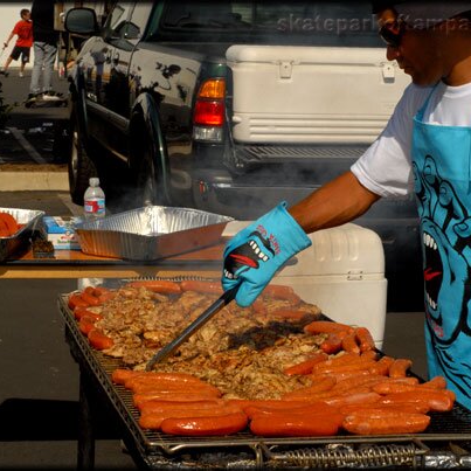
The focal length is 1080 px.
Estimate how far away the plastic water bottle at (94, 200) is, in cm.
600.8
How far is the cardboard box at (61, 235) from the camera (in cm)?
529.3
